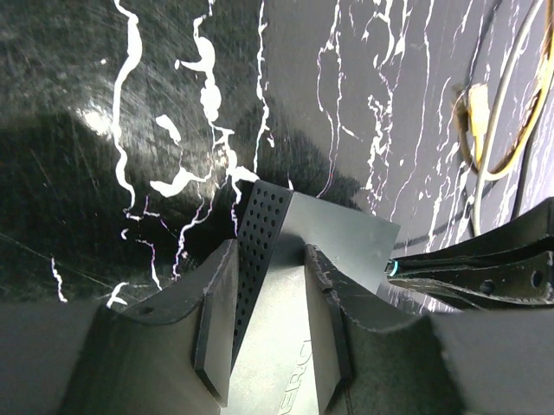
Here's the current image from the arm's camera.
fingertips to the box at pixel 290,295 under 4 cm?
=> Yes
